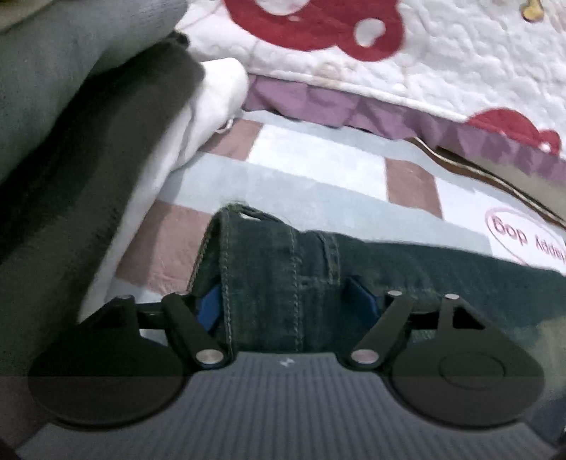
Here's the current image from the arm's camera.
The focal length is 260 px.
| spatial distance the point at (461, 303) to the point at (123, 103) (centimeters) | 18.4 |
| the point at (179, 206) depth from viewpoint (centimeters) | 18.8 |
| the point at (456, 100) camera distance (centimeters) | 24.6 |
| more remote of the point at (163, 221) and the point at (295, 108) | point at (295, 108) |
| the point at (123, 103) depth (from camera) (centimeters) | 11.3 |
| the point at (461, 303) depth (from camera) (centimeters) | 7.9 |
